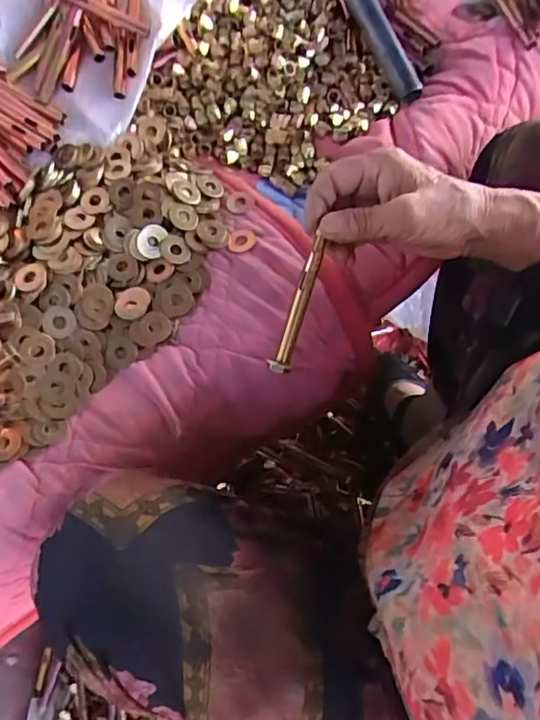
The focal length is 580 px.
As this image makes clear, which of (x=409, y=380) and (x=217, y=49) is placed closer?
(x=217, y=49)

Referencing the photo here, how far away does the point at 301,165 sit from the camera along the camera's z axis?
528 mm

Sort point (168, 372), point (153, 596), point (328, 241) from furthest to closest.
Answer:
point (168, 372), point (328, 241), point (153, 596)

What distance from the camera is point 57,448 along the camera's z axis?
42.1 centimetres

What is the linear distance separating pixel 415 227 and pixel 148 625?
0.291 metres

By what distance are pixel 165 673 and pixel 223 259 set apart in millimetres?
307

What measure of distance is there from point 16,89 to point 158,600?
0.439m

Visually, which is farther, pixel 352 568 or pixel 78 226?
pixel 78 226

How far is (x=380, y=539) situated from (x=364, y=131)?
1.152 ft

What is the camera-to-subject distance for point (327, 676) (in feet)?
1.179

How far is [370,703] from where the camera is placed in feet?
1.221

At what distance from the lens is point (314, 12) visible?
566 millimetres

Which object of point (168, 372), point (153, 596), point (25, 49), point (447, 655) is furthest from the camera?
point (25, 49)

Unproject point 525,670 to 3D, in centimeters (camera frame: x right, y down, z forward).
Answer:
(9.7, 11.8, 21.8)

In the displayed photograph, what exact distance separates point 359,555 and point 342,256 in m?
0.225

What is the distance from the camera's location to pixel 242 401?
19.02 inches

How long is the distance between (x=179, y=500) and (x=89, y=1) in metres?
0.424

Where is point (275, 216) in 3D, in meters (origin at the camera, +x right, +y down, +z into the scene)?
(0.005, -0.124, 0.505)

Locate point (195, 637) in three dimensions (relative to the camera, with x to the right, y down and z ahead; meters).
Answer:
(-0.041, 0.154, 0.319)

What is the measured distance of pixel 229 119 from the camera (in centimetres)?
53.1

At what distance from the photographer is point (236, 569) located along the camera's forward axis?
0.349 meters

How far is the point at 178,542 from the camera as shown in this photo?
0.336m

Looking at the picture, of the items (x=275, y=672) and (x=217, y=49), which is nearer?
(x=275, y=672)
